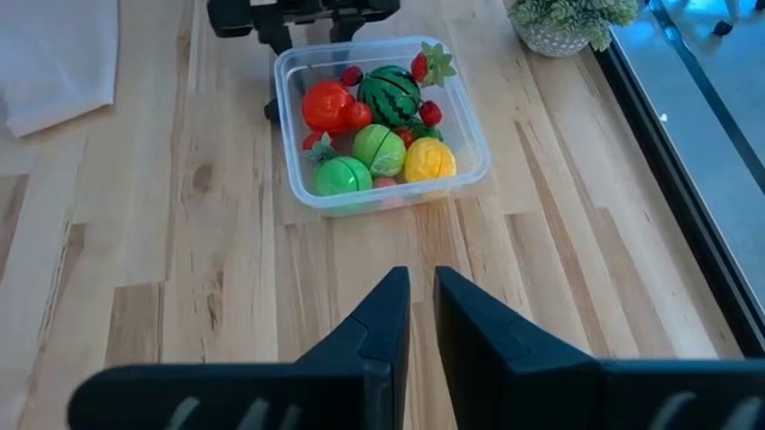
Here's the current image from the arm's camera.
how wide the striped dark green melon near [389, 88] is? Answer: Around 2.1 inches across.
